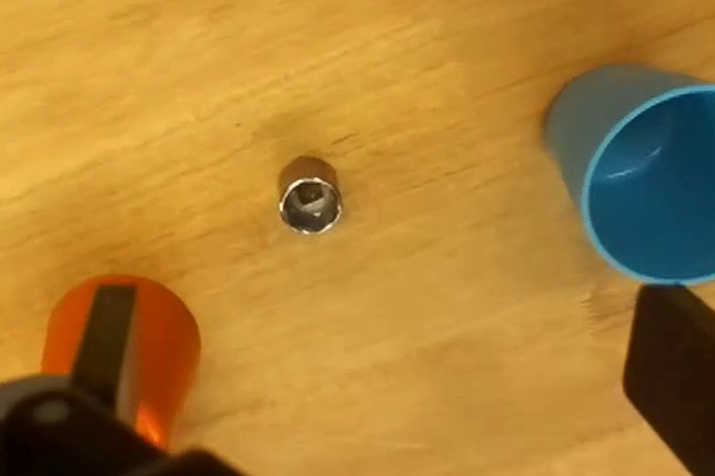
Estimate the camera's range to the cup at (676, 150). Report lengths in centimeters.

38.6 cm

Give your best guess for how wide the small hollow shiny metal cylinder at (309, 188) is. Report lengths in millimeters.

27 mm

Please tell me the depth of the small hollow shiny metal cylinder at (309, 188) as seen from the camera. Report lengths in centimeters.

41.2 cm

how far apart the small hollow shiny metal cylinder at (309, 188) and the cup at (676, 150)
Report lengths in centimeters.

15.5 cm

